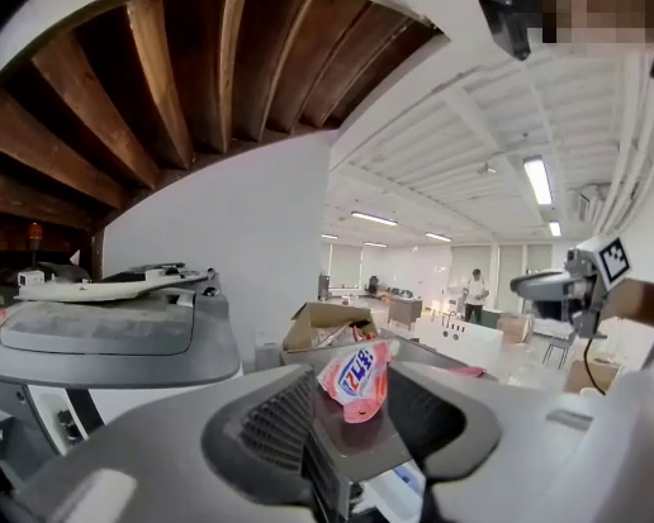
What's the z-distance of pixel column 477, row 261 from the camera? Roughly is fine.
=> About 430 centimeters.
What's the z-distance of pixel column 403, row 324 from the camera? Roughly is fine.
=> About 436 centimeters.
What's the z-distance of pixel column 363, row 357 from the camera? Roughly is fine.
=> About 44 centimeters.
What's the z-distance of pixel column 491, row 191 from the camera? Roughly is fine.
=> About 228 centimeters.
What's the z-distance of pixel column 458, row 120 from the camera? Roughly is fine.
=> About 128 centimeters.
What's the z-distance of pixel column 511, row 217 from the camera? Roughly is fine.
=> About 287 centimeters.
